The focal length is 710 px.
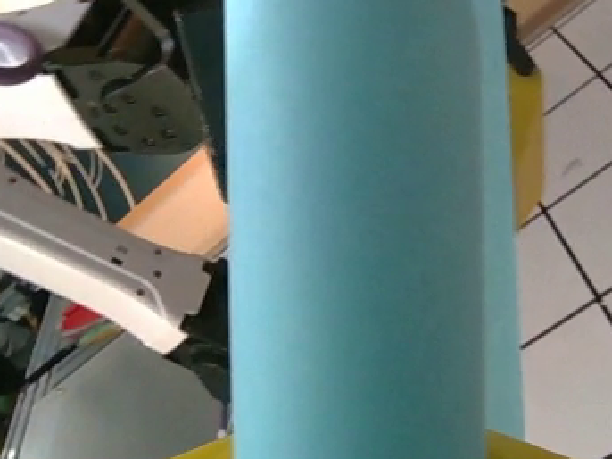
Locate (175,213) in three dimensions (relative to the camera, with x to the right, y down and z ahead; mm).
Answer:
(-156, -20, 862)

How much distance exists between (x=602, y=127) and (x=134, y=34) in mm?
399

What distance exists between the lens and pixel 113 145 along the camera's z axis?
331 mm

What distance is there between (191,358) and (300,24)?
483mm

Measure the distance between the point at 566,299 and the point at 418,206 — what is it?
1.529 feet

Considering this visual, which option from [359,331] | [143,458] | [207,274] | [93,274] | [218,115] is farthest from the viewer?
[143,458]

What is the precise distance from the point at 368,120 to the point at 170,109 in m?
0.261

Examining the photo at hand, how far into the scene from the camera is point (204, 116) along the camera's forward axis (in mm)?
207

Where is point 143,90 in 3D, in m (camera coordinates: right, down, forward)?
(-0.067, -0.058, 0.295)

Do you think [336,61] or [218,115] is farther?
[218,115]

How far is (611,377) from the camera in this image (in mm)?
426

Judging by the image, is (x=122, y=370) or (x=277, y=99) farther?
(x=122, y=370)

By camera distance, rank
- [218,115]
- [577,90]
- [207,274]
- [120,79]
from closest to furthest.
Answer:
[218,115] < [120,79] < [207,274] < [577,90]

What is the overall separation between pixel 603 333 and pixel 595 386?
0.120 feet

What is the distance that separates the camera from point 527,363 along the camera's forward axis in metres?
0.476

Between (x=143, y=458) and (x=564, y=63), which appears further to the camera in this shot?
(x=143, y=458)

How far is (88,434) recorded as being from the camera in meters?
0.839

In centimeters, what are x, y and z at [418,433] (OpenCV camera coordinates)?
(0.8, 1.4, 5.0)

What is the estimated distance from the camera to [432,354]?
0.051 m

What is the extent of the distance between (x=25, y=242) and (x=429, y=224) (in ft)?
1.496

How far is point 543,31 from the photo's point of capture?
0.676 metres

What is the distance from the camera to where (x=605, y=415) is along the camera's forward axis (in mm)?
415

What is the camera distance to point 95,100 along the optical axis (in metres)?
0.312
